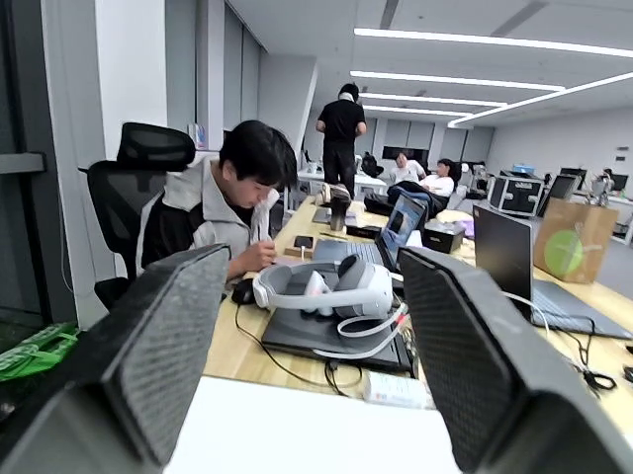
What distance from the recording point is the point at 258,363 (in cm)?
51.0

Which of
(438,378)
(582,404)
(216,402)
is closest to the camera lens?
(582,404)

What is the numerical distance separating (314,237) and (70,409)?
4.203 feet

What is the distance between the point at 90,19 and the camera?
1.048 m

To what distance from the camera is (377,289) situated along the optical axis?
0.589 meters

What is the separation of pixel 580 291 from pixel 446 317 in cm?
125.8

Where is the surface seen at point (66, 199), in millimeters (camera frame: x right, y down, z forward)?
(-1040, -186, 1258)

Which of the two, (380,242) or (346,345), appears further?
(380,242)

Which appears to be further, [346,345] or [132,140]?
[132,140]

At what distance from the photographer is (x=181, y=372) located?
70 millimetres

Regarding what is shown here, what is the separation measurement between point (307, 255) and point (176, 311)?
3.207 feet

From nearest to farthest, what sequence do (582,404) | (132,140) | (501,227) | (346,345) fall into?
(582,404) < (346,345) < (501,227) < (132,140)

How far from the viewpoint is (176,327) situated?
0.222ft

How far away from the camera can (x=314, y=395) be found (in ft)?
1.449

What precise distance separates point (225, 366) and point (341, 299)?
23.8 centimetres

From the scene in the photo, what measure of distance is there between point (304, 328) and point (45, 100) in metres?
1.372

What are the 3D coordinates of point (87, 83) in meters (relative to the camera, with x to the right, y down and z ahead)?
(-0.849, -0.603, 1.115)

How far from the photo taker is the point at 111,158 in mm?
1229

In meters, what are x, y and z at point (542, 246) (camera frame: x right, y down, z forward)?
(0.893, 0.008, 1.177)

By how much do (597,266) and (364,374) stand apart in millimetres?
1072

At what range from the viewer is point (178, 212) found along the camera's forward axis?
2.804ft

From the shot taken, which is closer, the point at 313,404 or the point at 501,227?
the point at 313,404

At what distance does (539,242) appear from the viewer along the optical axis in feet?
3.929
